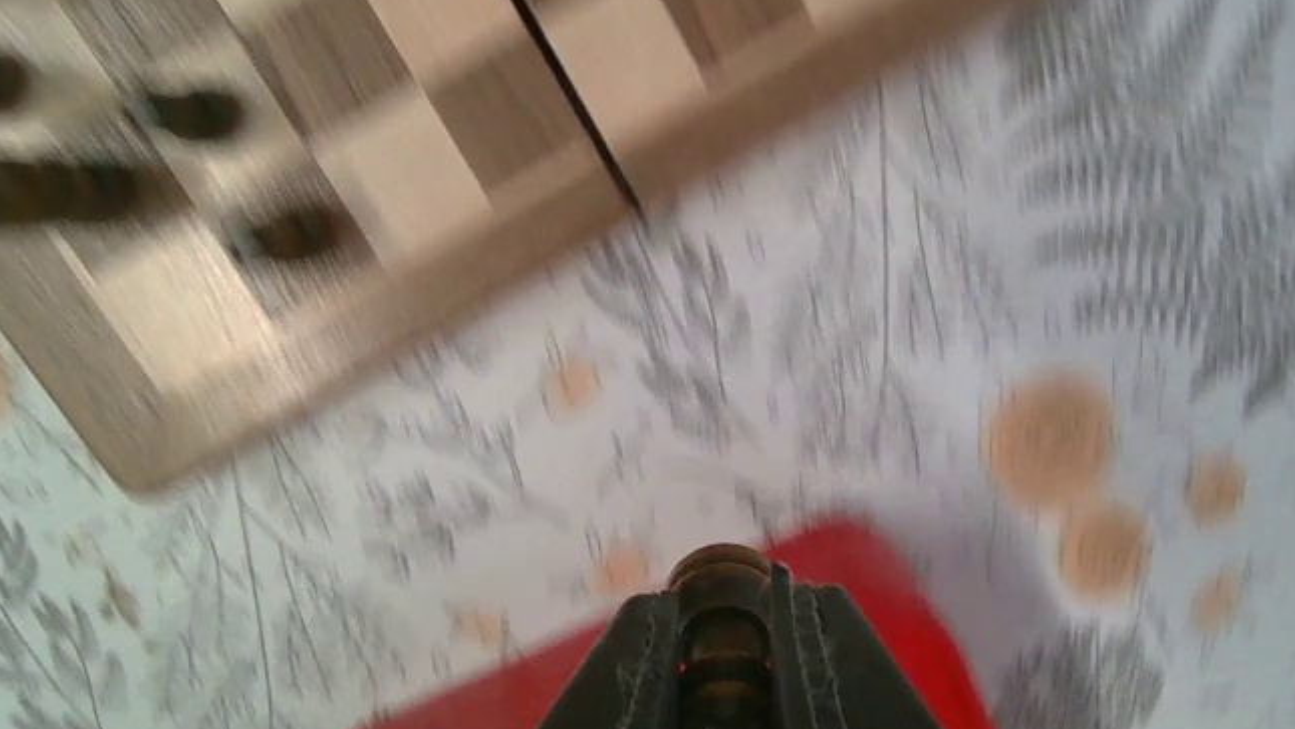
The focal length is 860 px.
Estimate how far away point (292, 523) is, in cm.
23.9
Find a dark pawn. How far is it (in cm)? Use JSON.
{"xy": [201, 115], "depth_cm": 19.5}
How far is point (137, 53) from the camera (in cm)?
19.2
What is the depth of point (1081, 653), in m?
0.268
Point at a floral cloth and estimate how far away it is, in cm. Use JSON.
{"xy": [1111, 314], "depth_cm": 24.9}
